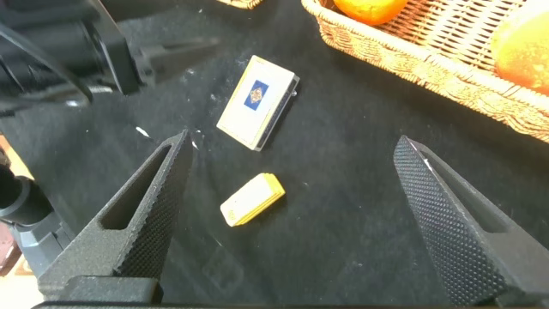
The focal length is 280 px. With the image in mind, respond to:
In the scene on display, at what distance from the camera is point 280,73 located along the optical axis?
0.316 meters

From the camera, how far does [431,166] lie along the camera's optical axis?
0.093m

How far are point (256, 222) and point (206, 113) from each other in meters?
0.160

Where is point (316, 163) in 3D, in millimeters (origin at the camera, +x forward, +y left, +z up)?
(304, -47, -6)

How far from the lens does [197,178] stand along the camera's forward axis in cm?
37.1

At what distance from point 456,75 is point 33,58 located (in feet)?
1.004

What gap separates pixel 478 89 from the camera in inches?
8.05

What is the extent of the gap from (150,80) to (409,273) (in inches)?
11.18

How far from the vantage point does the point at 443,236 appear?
0.082 meters

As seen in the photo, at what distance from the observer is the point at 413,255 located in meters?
0.252

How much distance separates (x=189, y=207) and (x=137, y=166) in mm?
118

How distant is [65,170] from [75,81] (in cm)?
37.1

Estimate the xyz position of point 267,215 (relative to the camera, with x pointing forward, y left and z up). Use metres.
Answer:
(0.322, 0.006, -0.067)

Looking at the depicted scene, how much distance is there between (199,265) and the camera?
0.354m

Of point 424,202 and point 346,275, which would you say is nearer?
point 424,202

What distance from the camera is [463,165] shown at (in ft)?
0.801

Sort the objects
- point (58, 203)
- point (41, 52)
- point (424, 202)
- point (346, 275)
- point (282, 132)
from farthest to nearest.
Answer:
point (58, 203)
point (282, 132)
point (346, 275)
point (41, 52)
point (424, 202)

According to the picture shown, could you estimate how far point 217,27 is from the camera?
38.4 cm

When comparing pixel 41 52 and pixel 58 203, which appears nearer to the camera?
pixel 41 52

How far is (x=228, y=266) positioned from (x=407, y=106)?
267mm

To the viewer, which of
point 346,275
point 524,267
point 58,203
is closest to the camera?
point 524,267

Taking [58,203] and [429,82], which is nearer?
[429,82]

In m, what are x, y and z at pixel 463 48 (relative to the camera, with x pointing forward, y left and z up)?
(0.251, -0.174, 0.099)
